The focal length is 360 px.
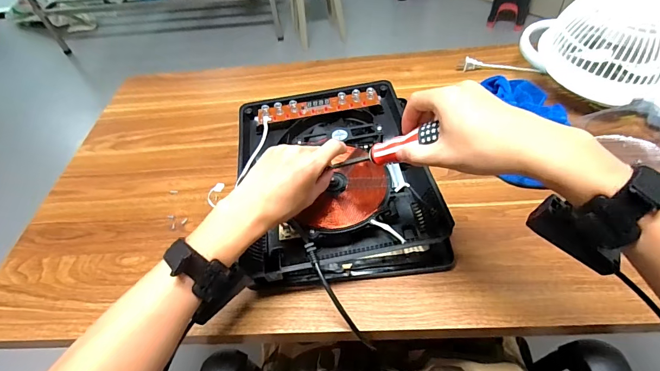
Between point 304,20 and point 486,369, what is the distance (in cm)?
218.3

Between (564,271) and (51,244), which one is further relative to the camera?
(51,244)

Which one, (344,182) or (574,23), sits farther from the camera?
(574,23)

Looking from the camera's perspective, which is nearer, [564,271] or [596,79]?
[564,271]

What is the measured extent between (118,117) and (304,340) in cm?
57.1

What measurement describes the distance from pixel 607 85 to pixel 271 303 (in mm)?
637

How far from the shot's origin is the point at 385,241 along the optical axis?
1.602 ft

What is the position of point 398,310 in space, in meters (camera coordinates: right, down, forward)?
(0.083, 0.151, 0.442)

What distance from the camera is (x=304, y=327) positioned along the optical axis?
0.445 meters

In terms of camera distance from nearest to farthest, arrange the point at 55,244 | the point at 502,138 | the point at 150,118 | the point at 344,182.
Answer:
the point at 502,138, the point at 344,182, the point at 55,244, the point at 150,118

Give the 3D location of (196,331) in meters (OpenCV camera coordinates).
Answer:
(-0.164, 0.178, 0.453)

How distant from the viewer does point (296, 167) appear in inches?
14.97

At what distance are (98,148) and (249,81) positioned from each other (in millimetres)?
321

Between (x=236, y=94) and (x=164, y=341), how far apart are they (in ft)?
1.855

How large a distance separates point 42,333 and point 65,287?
6.0 centimetres

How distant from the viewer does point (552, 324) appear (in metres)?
0.416

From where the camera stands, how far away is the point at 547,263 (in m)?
0.460

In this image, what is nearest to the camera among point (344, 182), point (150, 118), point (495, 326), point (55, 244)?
point (495, 326)

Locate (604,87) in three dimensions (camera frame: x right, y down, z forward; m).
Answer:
(0.459, -0.164, 0.598)

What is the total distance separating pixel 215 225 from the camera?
1.191 feet

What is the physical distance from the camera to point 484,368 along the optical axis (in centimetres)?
52.4

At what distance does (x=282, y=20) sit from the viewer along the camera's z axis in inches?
102.80

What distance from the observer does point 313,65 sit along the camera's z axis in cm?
81.8
